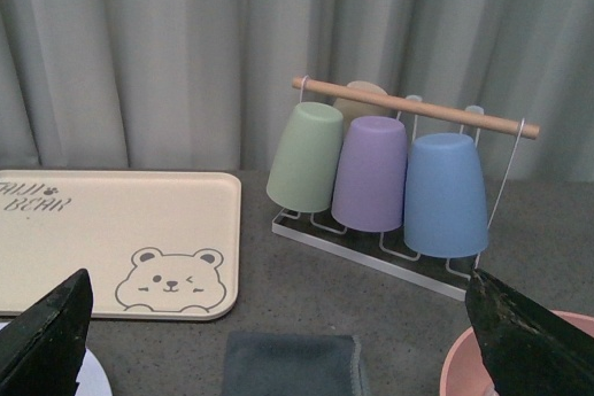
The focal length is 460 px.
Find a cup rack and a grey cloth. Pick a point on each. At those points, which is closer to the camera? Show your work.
Cup rack: pixel (384, 253), depth ~ 52.6 cm
Grey cloth: pixel (294, 390), depth ~ 37.8 cm
Comparison: 37.8 < 52.6
Closer: grey cloth
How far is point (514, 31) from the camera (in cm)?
63.3
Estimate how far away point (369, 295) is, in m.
0.49
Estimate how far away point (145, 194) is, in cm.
66.0
